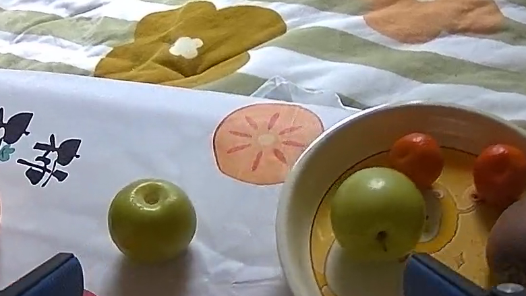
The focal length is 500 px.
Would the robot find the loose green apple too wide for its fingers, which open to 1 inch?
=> Yes
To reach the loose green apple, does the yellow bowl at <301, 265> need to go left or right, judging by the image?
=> Left
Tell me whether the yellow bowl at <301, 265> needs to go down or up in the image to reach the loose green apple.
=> Up
